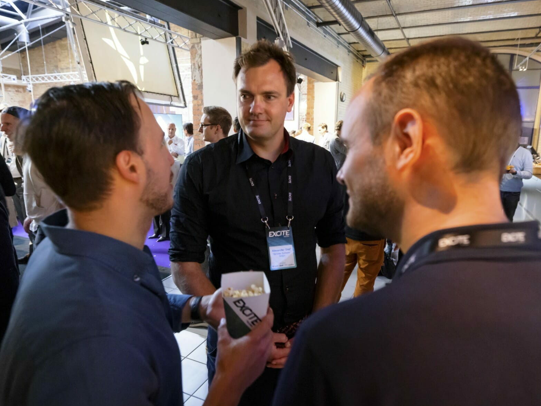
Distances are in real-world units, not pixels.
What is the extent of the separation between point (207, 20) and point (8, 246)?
3.89m

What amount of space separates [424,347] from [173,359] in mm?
554

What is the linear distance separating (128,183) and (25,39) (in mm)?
11381

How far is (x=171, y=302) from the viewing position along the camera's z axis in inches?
46.1

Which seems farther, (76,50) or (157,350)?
(76,50)

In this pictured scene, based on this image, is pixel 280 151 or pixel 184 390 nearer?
pixel 280 151

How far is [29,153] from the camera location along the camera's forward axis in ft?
2.56

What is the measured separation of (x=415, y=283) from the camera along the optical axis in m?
0.49

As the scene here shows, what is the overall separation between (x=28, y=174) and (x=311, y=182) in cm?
271

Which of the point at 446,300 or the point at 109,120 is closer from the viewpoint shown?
the point at 446,300

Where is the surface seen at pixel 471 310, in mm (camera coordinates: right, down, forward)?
(279, 149, 453)

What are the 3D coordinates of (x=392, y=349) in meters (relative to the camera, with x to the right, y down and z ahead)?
(0.17, 0.20, 0.46)

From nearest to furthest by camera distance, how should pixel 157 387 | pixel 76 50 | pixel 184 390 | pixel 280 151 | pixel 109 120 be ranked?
1. pixel 157 387
2. pixel 109 120
3. pixel 280 151
4. pixel 184 390
5. pixel 76 50

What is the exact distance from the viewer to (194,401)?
226 cm

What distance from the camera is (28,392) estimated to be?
0.57 metres

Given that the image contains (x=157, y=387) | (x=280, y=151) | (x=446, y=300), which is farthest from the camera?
(x=280, y=151)

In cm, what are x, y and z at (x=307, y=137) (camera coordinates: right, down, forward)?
(77, -134, 688)

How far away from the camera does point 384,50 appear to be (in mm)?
8405

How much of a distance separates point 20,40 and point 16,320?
12.5 meters

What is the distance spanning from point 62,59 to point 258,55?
50.2ft

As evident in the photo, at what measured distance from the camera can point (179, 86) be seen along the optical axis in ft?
23.8

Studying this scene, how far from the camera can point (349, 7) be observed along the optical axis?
5.48 metres

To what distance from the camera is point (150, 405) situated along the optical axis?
0.61 m
